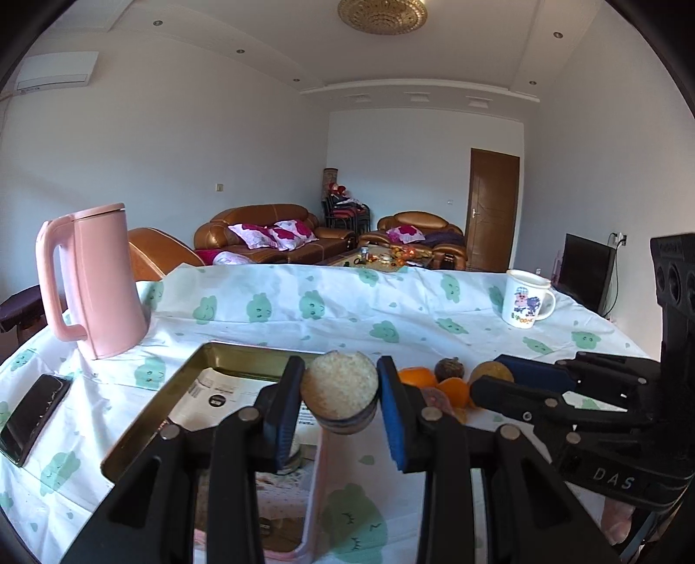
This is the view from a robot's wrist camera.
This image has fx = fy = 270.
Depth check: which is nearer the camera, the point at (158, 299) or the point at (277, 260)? point at (158, 299)
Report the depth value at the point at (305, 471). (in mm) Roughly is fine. 177
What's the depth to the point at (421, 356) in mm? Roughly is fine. 345
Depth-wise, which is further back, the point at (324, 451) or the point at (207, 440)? point at (324, 451)
